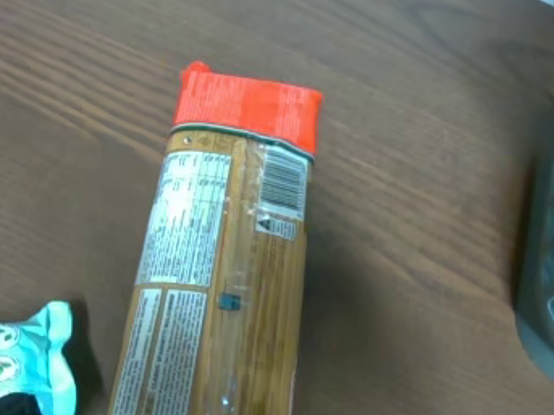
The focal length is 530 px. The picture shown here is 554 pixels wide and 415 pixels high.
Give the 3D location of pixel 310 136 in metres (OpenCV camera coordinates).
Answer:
(0.021, -0.043, 0.325)

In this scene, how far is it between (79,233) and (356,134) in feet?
0.635

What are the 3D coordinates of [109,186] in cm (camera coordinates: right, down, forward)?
(-9.8, -1.2, 30.9)

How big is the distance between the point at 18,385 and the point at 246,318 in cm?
9.8

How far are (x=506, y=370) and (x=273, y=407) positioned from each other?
0.498 feet

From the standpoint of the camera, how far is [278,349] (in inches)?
9.67

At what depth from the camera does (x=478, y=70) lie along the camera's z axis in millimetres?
438

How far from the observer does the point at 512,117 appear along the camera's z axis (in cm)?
41.6

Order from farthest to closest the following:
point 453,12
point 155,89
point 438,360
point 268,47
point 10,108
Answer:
point 453,12 → point 268,47 → point 155,89 → point 10,108 → point 438,360

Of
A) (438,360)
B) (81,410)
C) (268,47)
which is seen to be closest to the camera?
(81,410)

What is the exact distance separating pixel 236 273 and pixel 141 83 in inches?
6.54

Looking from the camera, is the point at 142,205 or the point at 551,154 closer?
the point at 142,205

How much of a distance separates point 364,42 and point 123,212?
9.42 inches

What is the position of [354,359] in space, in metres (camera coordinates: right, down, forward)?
(0.043, 0.084, 0.283)

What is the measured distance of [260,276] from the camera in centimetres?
26.1

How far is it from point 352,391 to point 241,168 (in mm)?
135

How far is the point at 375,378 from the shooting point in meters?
0.280

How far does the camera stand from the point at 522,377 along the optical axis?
29.7 centimetres

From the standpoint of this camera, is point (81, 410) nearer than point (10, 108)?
Yes

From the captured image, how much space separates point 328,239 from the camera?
32.0 cm

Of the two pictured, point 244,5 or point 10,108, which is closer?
point 10,108

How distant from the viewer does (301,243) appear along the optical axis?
0.285 meters

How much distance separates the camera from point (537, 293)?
11.36 inches
